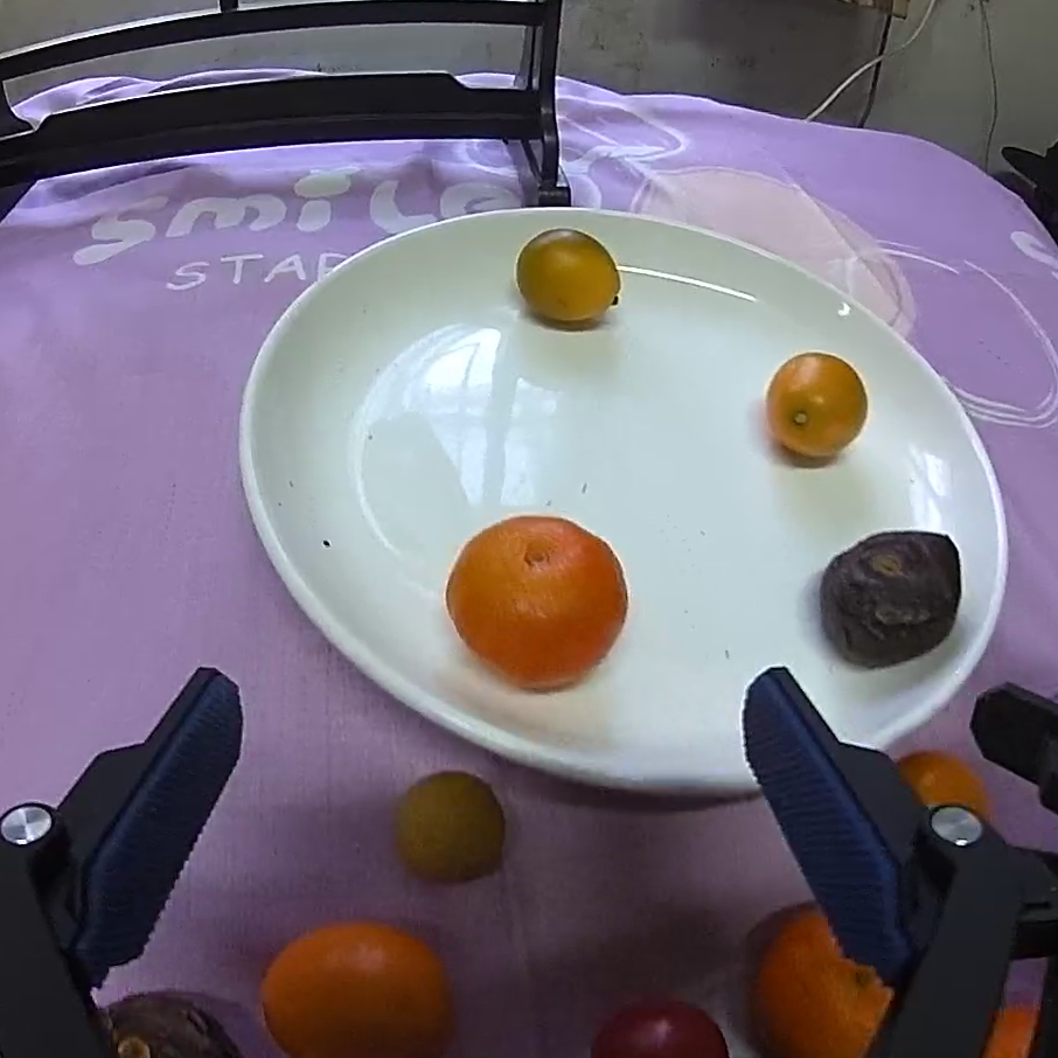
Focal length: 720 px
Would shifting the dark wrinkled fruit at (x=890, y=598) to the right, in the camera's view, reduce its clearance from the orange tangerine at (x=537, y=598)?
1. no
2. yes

1

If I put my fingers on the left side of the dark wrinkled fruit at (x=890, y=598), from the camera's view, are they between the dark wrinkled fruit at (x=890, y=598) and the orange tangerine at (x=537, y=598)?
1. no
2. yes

2

